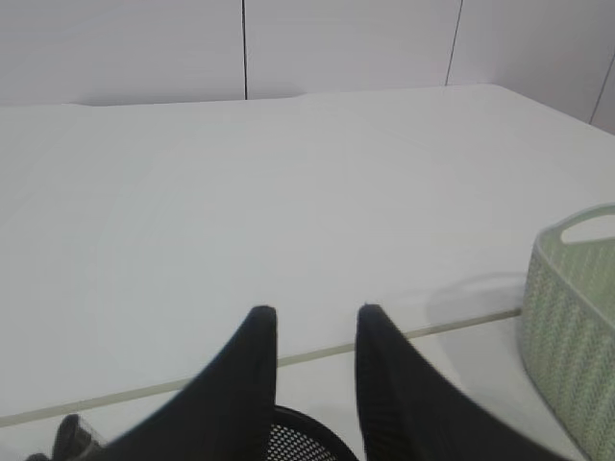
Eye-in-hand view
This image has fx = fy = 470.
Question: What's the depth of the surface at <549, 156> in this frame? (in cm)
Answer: approx. 64.5cm

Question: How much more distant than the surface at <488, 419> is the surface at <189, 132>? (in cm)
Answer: approx. 60.4cm

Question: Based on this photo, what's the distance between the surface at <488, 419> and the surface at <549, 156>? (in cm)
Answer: approx. 65.6cm

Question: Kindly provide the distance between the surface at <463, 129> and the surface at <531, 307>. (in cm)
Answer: approx. 48.2cm

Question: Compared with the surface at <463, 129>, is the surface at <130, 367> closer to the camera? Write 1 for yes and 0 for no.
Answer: 1

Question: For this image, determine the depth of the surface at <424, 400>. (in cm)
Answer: approx. 7.6cm

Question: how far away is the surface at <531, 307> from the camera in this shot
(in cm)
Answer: approx. 29.1cm

